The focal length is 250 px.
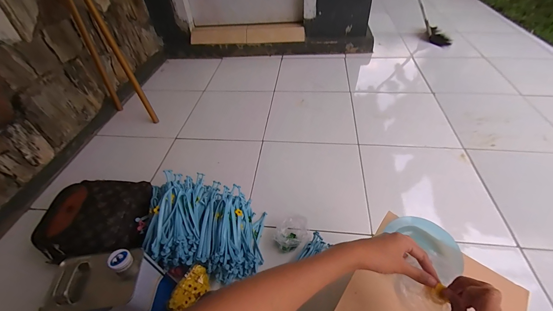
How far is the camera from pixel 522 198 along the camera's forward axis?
33.31 inches

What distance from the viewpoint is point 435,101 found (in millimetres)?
1150

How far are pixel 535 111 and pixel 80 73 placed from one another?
6.164 feet

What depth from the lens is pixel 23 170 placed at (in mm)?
854

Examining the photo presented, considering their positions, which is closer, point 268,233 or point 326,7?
point 268,233

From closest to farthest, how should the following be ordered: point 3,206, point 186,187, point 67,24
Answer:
1. point 186,187
2. point 3,206
3. point 67,24

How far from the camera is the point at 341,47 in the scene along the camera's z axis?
1501mm

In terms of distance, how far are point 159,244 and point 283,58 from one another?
4.124 ft

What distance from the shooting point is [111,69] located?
1.199m

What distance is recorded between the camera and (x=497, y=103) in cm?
109.9

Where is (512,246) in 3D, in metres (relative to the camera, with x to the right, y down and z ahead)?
(0.654, 0.251, 0.697)

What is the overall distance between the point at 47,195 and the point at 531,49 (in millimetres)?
2439

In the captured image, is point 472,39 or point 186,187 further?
point 472,39

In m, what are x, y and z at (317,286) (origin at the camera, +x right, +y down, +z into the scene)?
(0.046, 0.147, 0.284)

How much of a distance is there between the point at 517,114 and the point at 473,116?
158 mm

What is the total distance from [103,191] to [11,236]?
0.374 m

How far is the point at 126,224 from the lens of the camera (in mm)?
695

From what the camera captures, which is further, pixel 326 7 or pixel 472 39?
pixel 472 39

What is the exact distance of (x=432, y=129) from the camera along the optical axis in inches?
41.05

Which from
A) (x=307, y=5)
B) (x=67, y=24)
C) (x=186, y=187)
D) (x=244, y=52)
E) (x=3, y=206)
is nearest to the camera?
(x=186, y=187)

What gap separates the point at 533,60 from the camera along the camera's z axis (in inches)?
55.43

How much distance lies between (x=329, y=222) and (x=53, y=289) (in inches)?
26.17

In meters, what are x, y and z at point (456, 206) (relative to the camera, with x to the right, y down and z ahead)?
(0.557, 0.158, 0.778)
